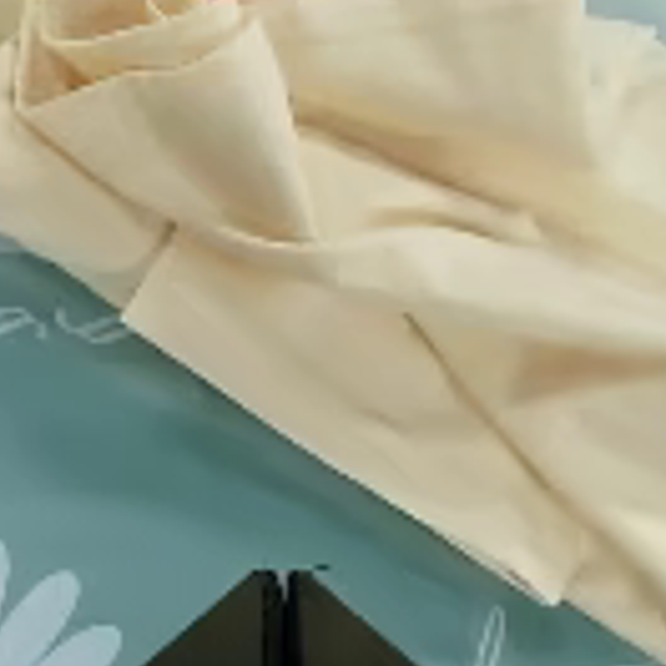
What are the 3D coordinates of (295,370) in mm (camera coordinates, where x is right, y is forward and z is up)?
(-11, 355, -11)

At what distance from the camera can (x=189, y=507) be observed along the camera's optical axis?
1.138 feet

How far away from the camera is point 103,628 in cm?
32.9

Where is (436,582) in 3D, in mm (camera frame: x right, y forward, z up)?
(34, 389, -81)

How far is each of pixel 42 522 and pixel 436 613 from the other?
5.30 inches

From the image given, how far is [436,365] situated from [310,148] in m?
0.076

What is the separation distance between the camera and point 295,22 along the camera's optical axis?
368mm

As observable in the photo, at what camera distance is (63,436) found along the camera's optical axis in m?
0.330

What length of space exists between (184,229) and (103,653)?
0.393ft

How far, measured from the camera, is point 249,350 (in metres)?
0.349

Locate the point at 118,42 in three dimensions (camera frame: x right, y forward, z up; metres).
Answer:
(-0.057, 0.326, 0.077)

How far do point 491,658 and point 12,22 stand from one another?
24.6 cm

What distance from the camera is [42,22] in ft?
1.098

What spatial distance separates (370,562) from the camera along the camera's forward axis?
1.236 feet

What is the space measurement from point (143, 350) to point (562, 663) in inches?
7.27

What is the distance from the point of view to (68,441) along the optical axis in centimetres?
33.1

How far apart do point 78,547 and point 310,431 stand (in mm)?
77

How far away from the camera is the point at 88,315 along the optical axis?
13.33 inches
